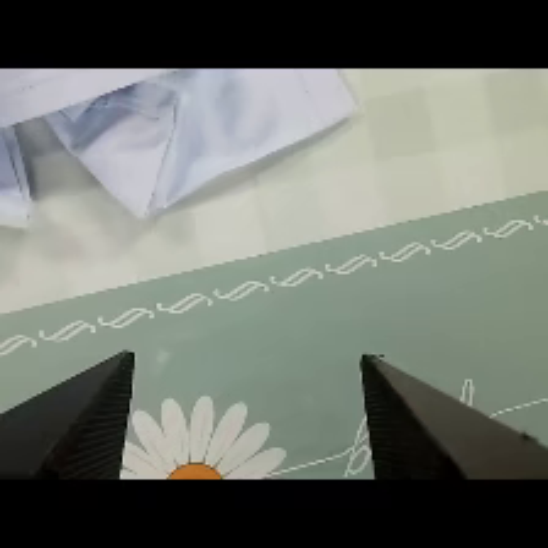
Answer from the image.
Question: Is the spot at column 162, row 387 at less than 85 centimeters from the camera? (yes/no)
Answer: yes

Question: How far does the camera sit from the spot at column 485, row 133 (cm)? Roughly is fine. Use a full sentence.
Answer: Measured from the camera, the spot at column 485, row 133 is 37 centimeters away.

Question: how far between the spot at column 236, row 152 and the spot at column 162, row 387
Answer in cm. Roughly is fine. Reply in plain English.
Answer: Straight-line distance, the spot at column 236, row 152 to the spot at column 162, row 387: 15 centimeters.

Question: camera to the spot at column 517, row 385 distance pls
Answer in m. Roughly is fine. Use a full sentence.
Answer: The distance from the camera to the spot at column 517, row 385 is 0.38 meters.

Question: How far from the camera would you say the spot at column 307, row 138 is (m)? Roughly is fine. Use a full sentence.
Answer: The camera is separated from the spot at column 307, row 138 by 0.36 meters.

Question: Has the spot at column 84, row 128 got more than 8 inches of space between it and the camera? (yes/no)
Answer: yes

